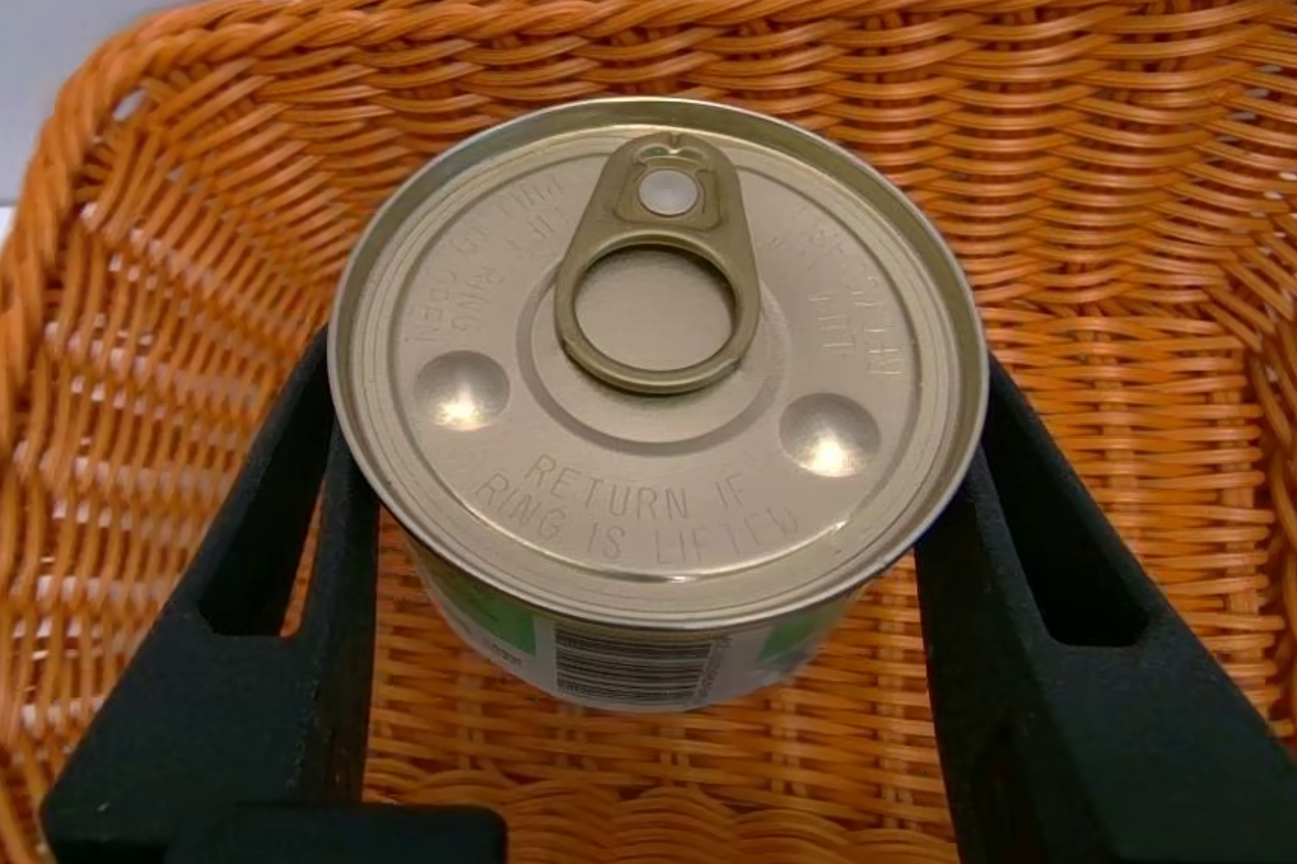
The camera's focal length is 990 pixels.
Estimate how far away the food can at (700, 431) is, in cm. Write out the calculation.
Actual size ≈ 6.4 cm
Edges: (415, 176), (867, 580)
Size in pixels = sqrt((867 - 415)^2 + (580 - 176)^2) = 606 px
Distance = focal length * actual size / size in pixels = 990 * 6.4 / 606 = 10.5 cm
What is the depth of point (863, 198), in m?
0.11
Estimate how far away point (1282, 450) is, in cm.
20.9
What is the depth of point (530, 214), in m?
0.11
